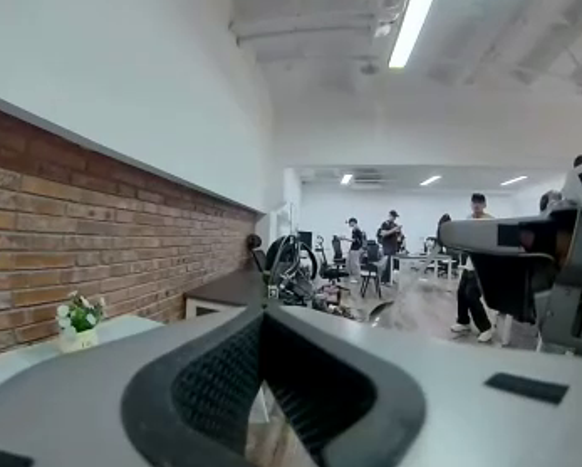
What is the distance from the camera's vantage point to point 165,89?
0.92 meters

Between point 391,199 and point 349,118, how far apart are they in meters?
2.97

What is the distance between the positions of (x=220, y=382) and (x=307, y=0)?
271.0cm

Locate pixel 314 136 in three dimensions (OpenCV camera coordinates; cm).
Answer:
(33.8, -128.7, 325.1)

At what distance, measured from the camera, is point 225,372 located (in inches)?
3.44

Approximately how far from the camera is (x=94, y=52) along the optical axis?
51.7cm

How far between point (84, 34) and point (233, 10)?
1.68 m

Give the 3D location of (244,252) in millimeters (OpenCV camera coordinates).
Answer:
(-522, 225, 2835)

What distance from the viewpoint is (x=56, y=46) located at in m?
0.38

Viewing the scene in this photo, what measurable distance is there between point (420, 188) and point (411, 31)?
4.44 meters

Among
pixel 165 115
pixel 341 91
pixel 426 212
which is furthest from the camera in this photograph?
pixel 426 212

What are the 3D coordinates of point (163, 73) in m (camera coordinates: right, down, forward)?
(-0.558, -0.700, 0.884)

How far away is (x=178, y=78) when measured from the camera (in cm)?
100.4

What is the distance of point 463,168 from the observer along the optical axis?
329.6 centimetres

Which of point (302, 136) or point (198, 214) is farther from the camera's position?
point (302, 136)

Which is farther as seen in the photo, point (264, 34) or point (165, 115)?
point (264, 34)

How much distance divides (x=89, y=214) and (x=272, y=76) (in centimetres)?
283.6

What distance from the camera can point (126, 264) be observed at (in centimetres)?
100.2

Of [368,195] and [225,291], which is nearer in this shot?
[225,291]

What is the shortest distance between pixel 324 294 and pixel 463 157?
295.2cm

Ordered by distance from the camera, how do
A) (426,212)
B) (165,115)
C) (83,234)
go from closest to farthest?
(83,234), (165,115), (426,212)

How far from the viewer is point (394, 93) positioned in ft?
10.31

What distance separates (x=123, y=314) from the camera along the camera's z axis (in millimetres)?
994
